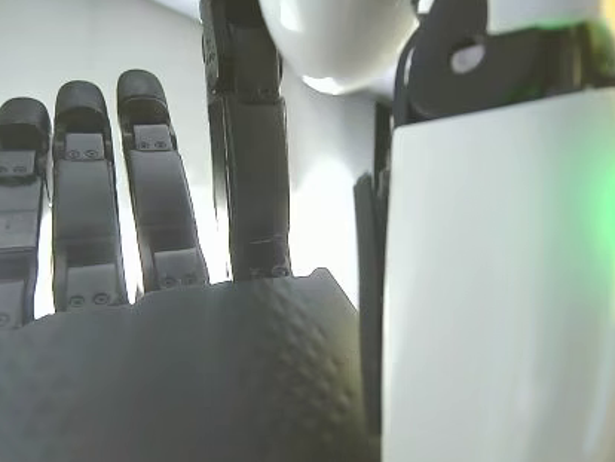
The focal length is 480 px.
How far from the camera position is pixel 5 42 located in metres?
0.251

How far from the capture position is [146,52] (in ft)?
1.043

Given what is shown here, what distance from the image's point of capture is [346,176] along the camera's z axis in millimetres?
523

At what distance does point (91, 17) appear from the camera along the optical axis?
0.941 ft

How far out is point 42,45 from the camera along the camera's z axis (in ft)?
0.872
